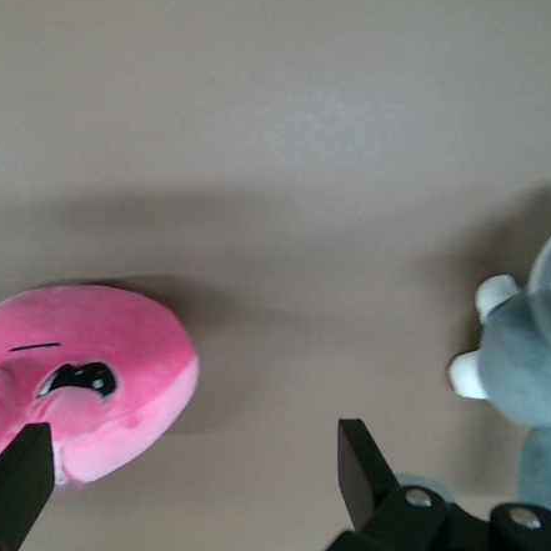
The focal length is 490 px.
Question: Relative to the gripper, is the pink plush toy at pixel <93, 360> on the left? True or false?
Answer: True

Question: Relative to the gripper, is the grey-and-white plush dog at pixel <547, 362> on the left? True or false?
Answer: False

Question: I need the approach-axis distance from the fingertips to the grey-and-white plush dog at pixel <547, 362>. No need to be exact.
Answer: I'd say 7 in.

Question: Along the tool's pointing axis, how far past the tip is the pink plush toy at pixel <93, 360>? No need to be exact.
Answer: Looks like 5 in.

